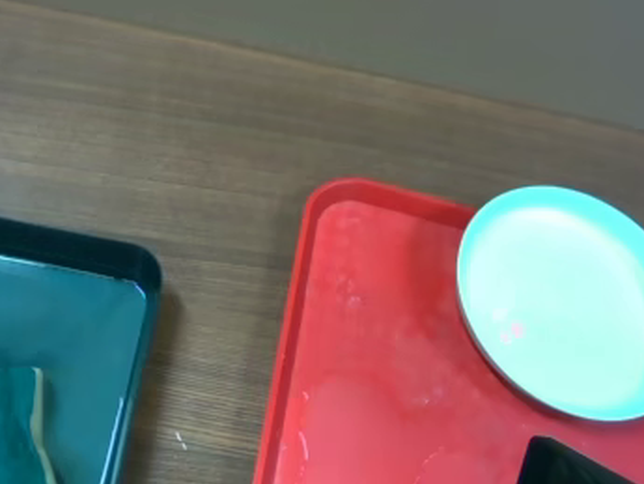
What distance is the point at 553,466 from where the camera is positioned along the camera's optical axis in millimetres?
91

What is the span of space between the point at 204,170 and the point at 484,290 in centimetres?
23.9

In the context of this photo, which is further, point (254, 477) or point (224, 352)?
point (224, 352)

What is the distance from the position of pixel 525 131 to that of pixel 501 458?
0.318 metres

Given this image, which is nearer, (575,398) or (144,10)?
(575,398)

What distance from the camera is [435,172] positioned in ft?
1.822

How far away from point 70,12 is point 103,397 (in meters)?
0.375

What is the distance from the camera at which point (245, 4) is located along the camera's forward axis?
542mm

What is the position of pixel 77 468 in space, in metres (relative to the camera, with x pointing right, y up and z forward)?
(-0.147, -0.137, 0.343)

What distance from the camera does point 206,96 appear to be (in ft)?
1.745

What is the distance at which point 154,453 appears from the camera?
36.4 cm

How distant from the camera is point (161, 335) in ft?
1.332

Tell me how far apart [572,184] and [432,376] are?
254 millimetres

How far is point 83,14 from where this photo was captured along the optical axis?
0.547 meters

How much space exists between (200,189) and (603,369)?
0.333 metres

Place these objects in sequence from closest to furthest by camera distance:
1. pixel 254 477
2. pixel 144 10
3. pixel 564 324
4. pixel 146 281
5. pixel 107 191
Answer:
pixel 254 477, pixel 146 281, pixel 107 191, pixel 564 324, pixel 144 10

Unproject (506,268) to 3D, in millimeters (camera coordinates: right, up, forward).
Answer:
(143, -21, 510)

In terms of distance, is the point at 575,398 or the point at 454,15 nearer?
the point at 575,398

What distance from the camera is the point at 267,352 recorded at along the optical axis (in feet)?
1.384

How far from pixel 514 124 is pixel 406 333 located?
26.6 cm

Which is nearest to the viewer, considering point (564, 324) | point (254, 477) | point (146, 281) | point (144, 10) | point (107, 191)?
point (254, 477)

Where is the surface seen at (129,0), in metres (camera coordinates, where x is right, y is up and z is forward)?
(-0.176, 0.221, 0.538)

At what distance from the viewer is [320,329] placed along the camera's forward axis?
439mm
